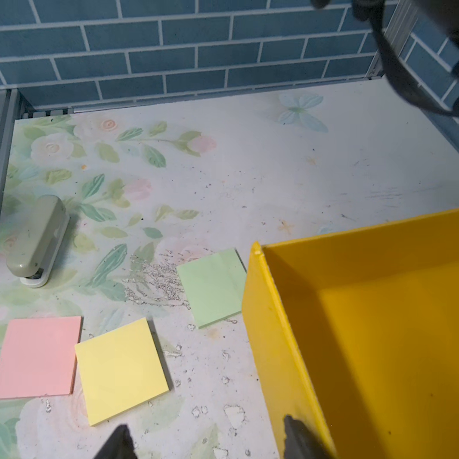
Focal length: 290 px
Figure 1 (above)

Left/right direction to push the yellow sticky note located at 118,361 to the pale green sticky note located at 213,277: right.
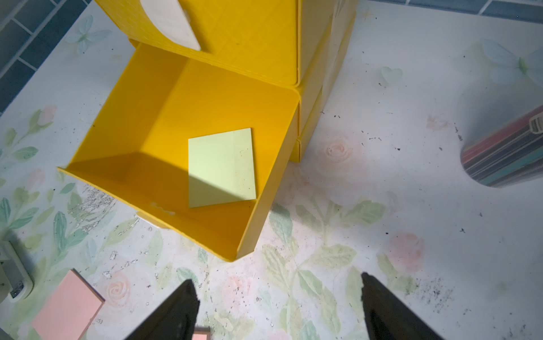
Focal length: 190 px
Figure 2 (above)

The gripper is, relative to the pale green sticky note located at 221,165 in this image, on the right.
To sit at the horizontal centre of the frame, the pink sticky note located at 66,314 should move right.
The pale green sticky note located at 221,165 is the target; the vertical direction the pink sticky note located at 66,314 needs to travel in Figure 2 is up.
